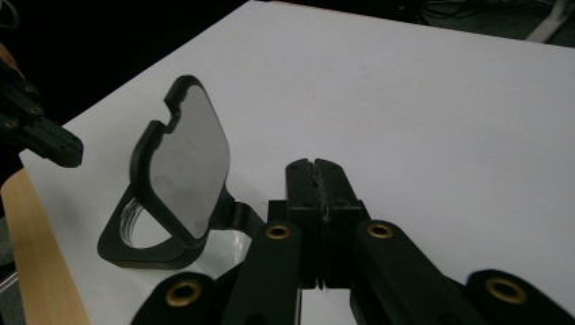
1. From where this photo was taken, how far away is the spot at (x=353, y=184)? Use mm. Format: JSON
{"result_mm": 276}
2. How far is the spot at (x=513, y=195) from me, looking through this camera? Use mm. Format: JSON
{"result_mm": 236}
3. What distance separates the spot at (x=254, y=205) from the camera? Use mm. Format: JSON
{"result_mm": 287}
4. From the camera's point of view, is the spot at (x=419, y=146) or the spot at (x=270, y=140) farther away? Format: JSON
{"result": "spot at (x=270, y=140)"}
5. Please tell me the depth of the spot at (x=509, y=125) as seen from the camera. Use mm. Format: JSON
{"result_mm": 278}
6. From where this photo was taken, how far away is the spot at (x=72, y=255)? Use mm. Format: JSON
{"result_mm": 299}
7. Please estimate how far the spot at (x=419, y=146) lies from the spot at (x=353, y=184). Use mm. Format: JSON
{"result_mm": 77}
